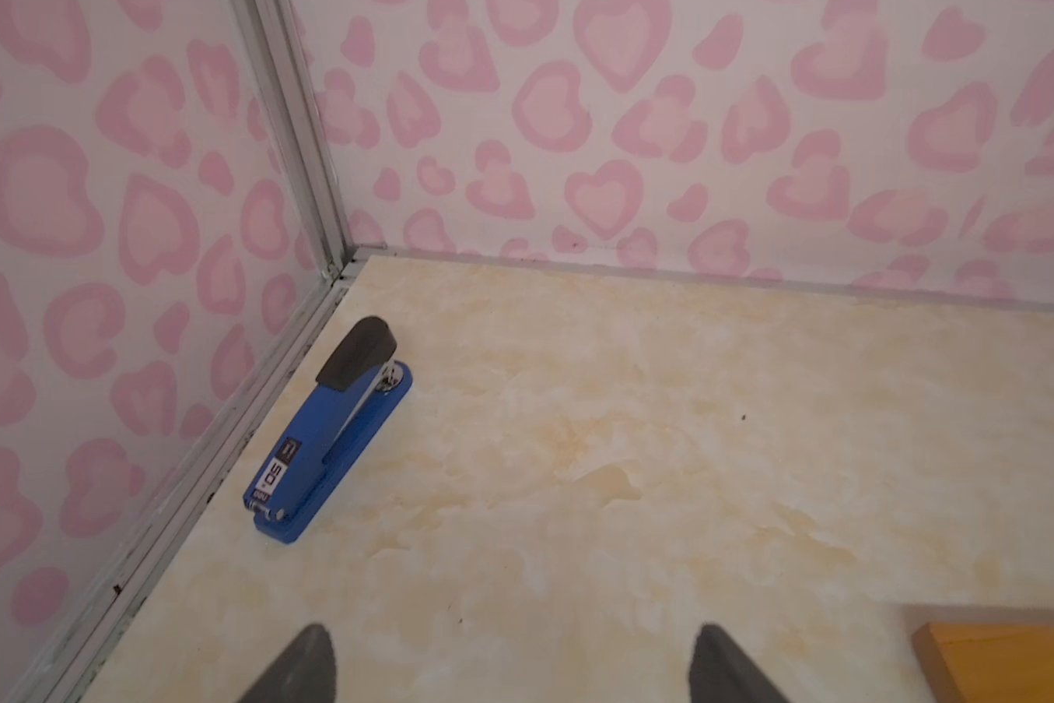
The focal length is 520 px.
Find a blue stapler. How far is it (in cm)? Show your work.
Location: (363, 381)
Edges: (300, 409), (360, 454)
Size in pixels = sqrt((360 - 300)^2 + (454 - 409)^2) = 75 px
Real size: about 5.1 cm
Depth = focal length * real size / size in pixels = 520 * 5.1 / 75 = 35.4 cm
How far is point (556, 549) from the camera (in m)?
0.320
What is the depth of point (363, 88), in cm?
48.4
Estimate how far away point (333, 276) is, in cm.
58.6
